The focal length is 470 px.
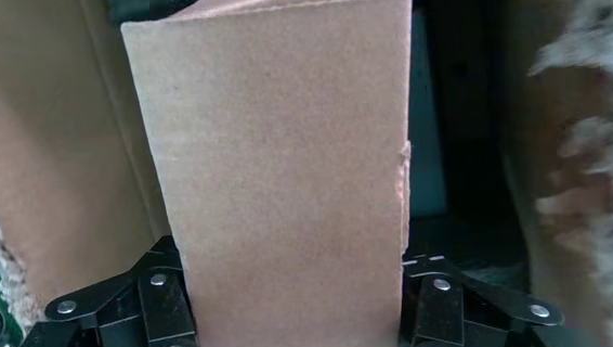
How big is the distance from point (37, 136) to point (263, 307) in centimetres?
24.9

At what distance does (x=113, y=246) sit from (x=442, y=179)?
0.284m

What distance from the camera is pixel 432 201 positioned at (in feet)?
1.400

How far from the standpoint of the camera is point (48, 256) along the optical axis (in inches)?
11.36

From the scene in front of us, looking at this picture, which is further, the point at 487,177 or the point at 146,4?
the point at 487,177

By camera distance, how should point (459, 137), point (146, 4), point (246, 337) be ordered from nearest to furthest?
point (246, 337) < point (146, 4) < point (459, 137)

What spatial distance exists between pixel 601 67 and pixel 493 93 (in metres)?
0.224

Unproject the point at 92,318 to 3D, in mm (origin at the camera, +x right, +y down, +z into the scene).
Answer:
(-52, 35, 108)

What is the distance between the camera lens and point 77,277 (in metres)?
0.315

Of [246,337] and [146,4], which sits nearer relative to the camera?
[246,337]

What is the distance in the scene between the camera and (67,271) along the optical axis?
0.305m

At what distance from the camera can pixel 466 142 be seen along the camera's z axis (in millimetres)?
425

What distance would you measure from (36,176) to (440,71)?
1.038ft

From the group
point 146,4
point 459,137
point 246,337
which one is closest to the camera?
point 246,337

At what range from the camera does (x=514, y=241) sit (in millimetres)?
355

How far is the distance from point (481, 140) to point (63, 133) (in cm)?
33.9

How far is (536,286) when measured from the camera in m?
0.311

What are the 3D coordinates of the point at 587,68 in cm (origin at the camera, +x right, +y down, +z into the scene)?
(10.6, -3.9, 19.2)

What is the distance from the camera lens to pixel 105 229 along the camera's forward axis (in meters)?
0.360

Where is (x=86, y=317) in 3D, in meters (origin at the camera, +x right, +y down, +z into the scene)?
(-0.053, 0.034, 0.106)

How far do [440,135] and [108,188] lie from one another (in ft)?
0.919

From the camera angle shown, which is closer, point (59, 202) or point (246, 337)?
point (246, 337)

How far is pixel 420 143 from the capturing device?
415 mm
